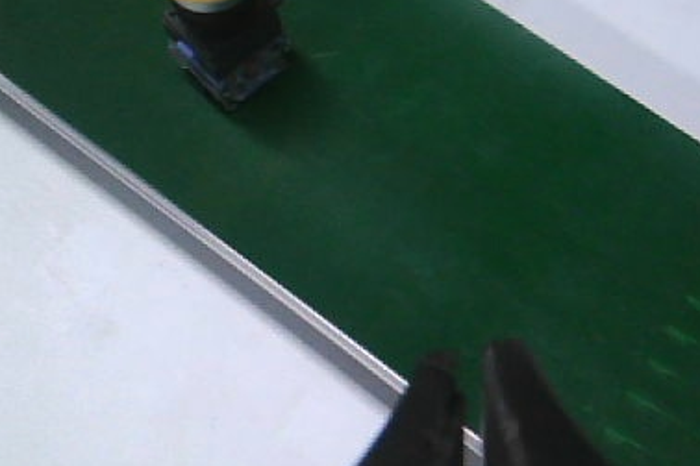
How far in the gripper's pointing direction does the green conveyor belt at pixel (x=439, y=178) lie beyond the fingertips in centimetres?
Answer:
22.6 cm.
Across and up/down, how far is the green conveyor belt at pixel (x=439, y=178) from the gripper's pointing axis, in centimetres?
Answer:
1.6 cm to the left, 5.4 cm down.
